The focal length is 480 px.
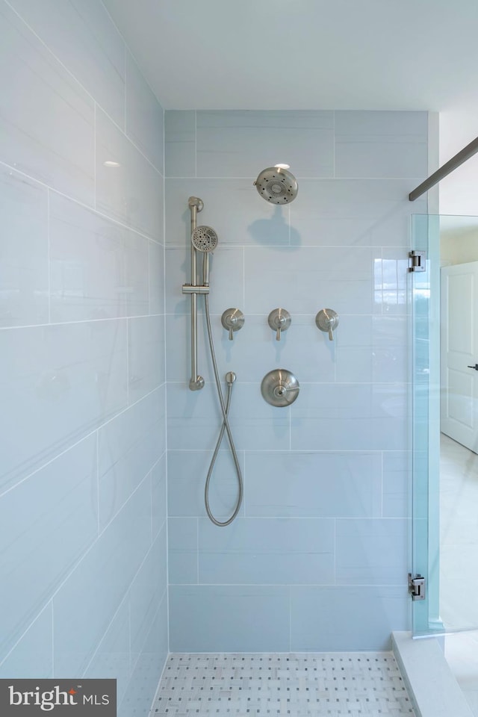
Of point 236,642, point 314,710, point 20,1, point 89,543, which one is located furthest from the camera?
point 236,642

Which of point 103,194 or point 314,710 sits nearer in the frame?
point 103,194

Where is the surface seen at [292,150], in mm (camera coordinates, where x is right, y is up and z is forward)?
(232, 902, 2082)

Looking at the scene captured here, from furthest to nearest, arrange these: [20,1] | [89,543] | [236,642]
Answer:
[236,642] > [89,543] > [20,1]

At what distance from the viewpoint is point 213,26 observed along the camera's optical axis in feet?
4.92

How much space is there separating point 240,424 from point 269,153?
1.19 meters

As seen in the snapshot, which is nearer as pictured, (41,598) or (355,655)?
(41,598)

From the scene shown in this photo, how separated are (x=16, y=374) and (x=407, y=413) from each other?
5.58ft

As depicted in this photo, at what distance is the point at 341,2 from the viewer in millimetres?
1376

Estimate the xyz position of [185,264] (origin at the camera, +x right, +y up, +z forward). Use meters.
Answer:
(-0.24, 0.42, 2.12)

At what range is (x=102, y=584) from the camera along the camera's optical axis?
1379 millimetres

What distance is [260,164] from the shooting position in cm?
209

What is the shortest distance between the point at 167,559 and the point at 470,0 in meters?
2.31

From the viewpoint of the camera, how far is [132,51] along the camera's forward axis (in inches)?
64.6

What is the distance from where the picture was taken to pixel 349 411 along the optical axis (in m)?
2.13

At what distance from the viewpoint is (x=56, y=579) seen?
3.60ft

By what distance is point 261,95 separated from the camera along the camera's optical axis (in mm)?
1947

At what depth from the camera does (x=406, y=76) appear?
5.87ft

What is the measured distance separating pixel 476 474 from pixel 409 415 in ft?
1.18

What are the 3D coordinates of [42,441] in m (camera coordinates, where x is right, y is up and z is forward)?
(-0.42, -0.18, 1.04)

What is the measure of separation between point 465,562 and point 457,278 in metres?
1.15

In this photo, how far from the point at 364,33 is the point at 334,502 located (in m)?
1.79

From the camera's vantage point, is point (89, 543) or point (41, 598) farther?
point (89, 543)
